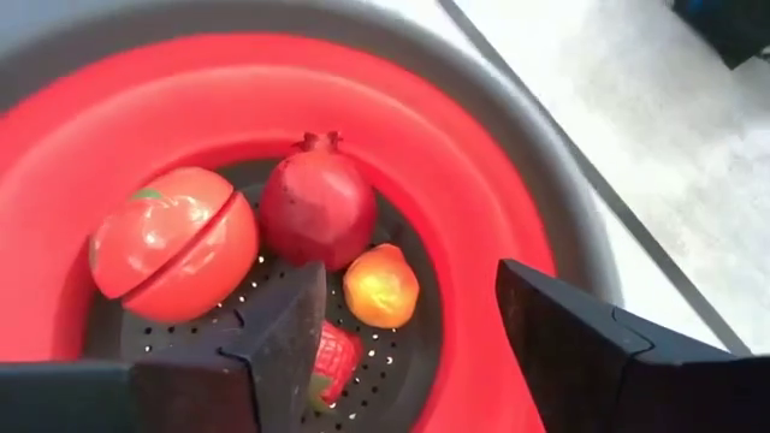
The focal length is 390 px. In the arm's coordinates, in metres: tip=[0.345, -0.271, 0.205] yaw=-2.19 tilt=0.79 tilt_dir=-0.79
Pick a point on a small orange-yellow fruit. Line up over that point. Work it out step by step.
Small orange-yellow fruit: at (381, 286)
Where the gripper would land: (390, 309)
Error right in the picture ≈ -0.004 m
Error up in the picture ≈ 0.008 m
Picture right, in the arm's axes = (cos(yaw), sin(yaw)) = (cos(-2.19), sin(-2.19)) = (-0.580, -0.814)
Picture up, in the arm's axes = (-sin(yaw), cos(yaw)) = (0.814, -0.580)
Move = error right · picture right + error up · picture up = -0.004 · (-0.580, -0.814) + 0.008 · (0.814, -0.580) = (0.009, -0.001) m
New position = tip + move = (0.345, -0.271) + (0.009, -0.001) = (0.354, -0.272) m
Distance to move = √(0.009² + (-0.001)²) = 0.009 m
Lined up to begin with (within 0.02 m)? 0.009 < 0.02, so yes
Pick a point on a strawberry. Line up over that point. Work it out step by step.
Strawberry: at (331, 359)
Where the gripper would land: (390, 309)
Error right in the picture ≈ -0.021 m
Error up in the picture ≈ -0.017 m
Picture right, in the arm's axes = (cos(yaw), sin(yaw)) = (cos(-2.19), sin(-2.19)) = (-0.580, -0.814)
Picture up, in the arm's axes = (-sin(yaw), cos(yaw)) = (0.814, -0.580)
Move = error right · picture right + error up · picture up = -0.021 · (-0.580, -0.814) + (-0.017) · (0.814, -0.580) = (-0.002, 0.027) m
New position = tip + move = (0.345, -0.271) + (-0.002, 0.027) = (0.343, -0.244) m
Distance to move = √((-0.002)² + 0.027²) = 0.027 m
Lined up to begin with (within 0.02 m)? 0.027 ≥ 0.02, so no
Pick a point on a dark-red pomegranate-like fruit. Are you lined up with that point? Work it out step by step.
Dark-red pomegranate-like fruit: at (315, 207)
Where the gripper would land: (390, 309)
Error right in the picture ≈ -0.030 m
Error up in the picture ≈ 0.032 m
Picture right, in the arm's axes = (cos(yaw), sin(yaw)) = (cos(-2.19), sin(-2.19)) = (-0.580, -0.814)
Picture up, in the arm's axes = (-sin(yaw), cos(yaw)) = (0.814, -0.580)
Move = error right · picture right + error up · picture up = -0.030 · (-0.580, -0.814) + 0.032 · (0.814, -0.580) = (0.043, 0.006) m
New position = tip + move = (0.345, -0.271) + (0.043, 0.006) = (0.388, -0.265) m
Distance to move = √(0.043² + 0.006²) = 0.043 m
Lined up (within 0.02 m)? 0.043 ≥ 0.02, so no
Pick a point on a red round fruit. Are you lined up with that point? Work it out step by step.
Red round fruit: at (169, 245)
Where the gripper would land: (390, 309)
Error right in the picture ≈ -0.075 m
Error up in the picture ≈ 0.014 m
Picture right, in the arm's axes = (cos(yaw), sin(yaw)) = (cos(-2.19), sin(-2.19)) = (-0.580, -0.814)
Picture up, in the arm's axes = (-sin(yaw), cos(yaw)) = (0.814, -0.580)
Move = error right · picture right + error up · picture up = -0.075 · (-0.580, -0.814) + 0.014 · (0.814, -0.580) = (0.055, 0.053) m
New position = tip + move = (0.345, -0.271) + (0.055, 0.053) = (0.400, -0.218) m
Distance to move = √(0.055² + 0.053²) = 0.076 m
Lined up (within 0.02 m)? 0.076 ≥ 0.02, so no
